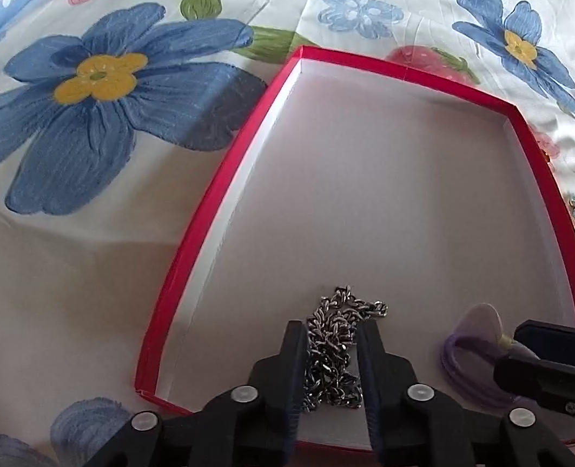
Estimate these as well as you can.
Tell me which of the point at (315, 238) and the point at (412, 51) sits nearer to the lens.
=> The point at (315, 238).
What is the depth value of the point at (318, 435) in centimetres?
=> About 11.6 centimeters.
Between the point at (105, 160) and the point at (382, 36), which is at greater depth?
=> The point at (382, 36).
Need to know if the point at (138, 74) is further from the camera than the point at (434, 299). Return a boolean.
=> True
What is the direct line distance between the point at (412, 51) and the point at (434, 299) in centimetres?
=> About 30.8 centimeters.
